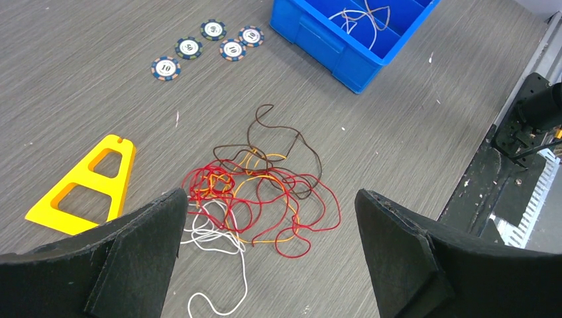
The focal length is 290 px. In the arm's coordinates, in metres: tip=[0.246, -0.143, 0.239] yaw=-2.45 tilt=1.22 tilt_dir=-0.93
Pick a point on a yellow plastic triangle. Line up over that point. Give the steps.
Yellow plastic triangle: pixel (44, 214)
Spot straight below the gripper: (250, 234)
Offset right in the picture ≈ -0.233 m
Offset up in the picture ≈ 0.015 m
Picture right, in the arm's axes = (cos(yaw), sin(yaw)) = (cos(-2.45), sin(-2.45)) = (-0.770, -0.638)
Picture up, in the arm's axes = (-sin(yaw), cos(yaw)) = (0.638, -0.770)
Move = offset right × picture right + offset up × picture up = -0.233 × (-0.770, -0.638) + 0.015 × (0.638, -0.770) = (0.189, 0.137) m
Target = tip + move = (0.246, -0.143) + (0.189, 0.137) = (0.435, -0.006) m
Distance to move = √(0.189² + 0.137²) = 0.233 m
Already lined up (within 0.02 m)? 0.233 ≥ 0.02, so no
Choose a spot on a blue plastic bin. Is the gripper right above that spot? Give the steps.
Blue plastic bin: pixel (338, 49)
Spot straight below the gripper: (250, 234)
Offset right in the picture ≈ 0.111 m
Offset up in the picture ≈ 0.252 m
Picture right, in the arm's axes = (cos(yaw), sin(yaw)) = (cos(-2.45), sin(-2.45)) = (-0.770, -0.638)
Picture up, in the arm's axes = (-sin(yaw), cos(yaw)) = (0.638, -0.770)
Move = offset right × picture right + offset up × picture up = 0.111 × (-0.770, -0.638) + 0.252 × (0.638, -0.770) = (0.075, -0.265) m
Target = tip + move = (0.246, -0.143) + (0.075, -0.265) = (0.321, -0.408) m
Distance to move = √(0.075² + (-0.265)²) = 0.275 m
Lined up (within 0.02 m)? 0.275 ≥ 0.02, so no
